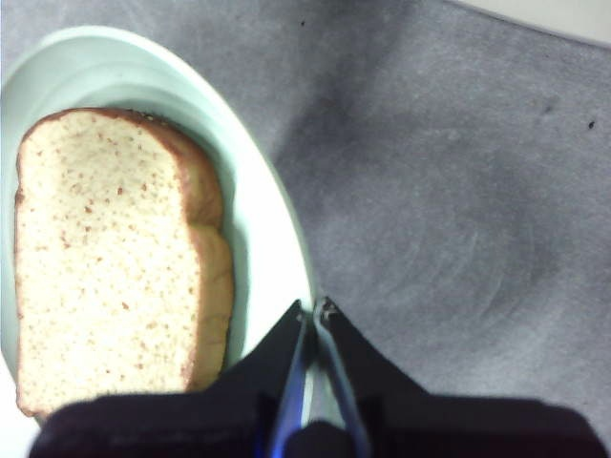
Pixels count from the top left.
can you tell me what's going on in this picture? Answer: a dark gripper is over the rim of a pale green dish holding bread, on a dark grey surface.
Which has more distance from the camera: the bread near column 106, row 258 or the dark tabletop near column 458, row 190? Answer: The dark tabletop
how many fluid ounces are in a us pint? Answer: 16 fluid ounces
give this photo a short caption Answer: bread on a pale green dish
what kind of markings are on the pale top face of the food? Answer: small brown specks
